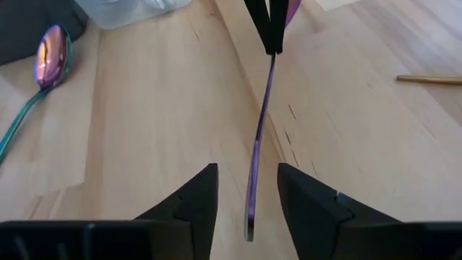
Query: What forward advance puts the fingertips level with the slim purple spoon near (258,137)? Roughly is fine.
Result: 0.06 m from the fingertips.
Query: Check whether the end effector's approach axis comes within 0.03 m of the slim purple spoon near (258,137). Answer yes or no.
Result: yes
